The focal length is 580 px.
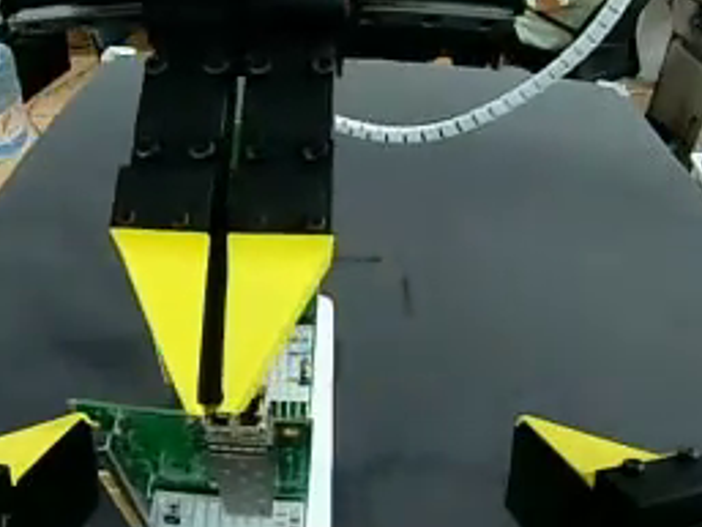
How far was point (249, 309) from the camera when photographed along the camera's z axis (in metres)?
0.109

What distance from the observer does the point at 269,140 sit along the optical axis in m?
0.117

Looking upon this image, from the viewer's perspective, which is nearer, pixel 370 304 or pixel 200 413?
pixel 200 413

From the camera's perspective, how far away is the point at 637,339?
14.74 inches

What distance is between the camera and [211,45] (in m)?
0.126

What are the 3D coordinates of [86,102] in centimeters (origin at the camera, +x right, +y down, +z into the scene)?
(-29.1, -17.5, 56.8)

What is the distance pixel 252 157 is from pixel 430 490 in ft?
0.759

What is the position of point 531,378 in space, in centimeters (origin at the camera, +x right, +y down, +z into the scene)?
(11.4, 7.3, 34.6)

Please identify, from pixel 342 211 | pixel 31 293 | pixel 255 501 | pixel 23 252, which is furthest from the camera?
pixel 342 211

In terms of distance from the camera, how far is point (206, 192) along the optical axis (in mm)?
114

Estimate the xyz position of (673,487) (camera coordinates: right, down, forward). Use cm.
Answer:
(4.9, 3.4, 7.2)

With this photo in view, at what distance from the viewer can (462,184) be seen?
500mm

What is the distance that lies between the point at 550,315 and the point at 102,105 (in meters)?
0.494

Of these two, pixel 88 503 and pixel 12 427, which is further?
pixel 12 427

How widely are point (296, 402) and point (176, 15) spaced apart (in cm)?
18.0

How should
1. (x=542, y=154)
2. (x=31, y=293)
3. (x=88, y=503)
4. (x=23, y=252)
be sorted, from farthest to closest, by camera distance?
(x=542, y=154), (x=23, y=252), (x=31, y=293), (x=88, y=503)

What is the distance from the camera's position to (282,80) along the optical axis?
12.2 centimetres

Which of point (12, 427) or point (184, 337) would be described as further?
point (12, 427)

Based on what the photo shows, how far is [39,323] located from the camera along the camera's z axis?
0.339 metres

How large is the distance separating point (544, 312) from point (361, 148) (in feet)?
0.782

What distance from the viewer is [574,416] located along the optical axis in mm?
325

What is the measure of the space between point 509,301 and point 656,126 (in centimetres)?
196.3

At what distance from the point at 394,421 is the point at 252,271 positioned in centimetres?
23.0
